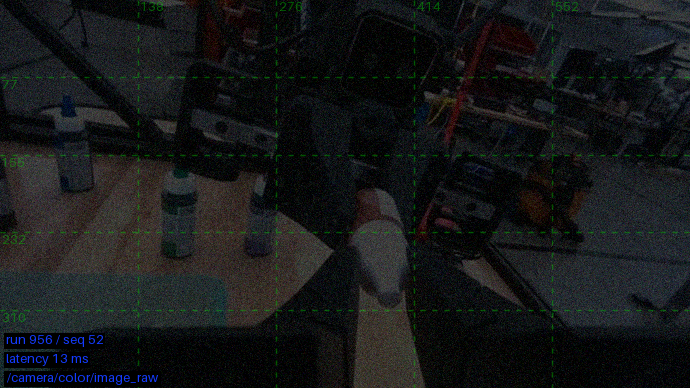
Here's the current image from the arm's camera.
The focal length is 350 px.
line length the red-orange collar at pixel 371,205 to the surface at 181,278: 0.220 meters
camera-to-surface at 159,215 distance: 0.430 meters
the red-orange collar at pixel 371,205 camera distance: 0.116 meters
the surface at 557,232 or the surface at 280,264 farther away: The surface at 557,232
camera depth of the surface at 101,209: 0.411 meters
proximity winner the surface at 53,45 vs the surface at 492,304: The surface at 492,304
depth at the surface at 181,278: 0.274 meters
